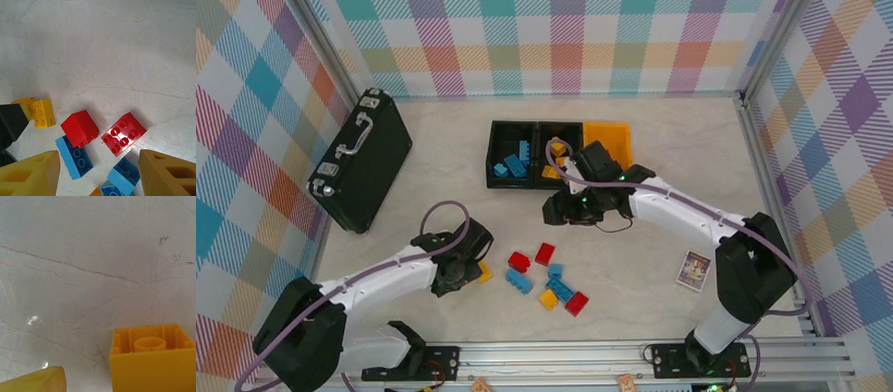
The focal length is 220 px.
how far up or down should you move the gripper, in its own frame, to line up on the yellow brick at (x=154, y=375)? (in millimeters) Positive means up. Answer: 14
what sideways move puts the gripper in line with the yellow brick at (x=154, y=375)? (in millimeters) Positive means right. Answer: 9
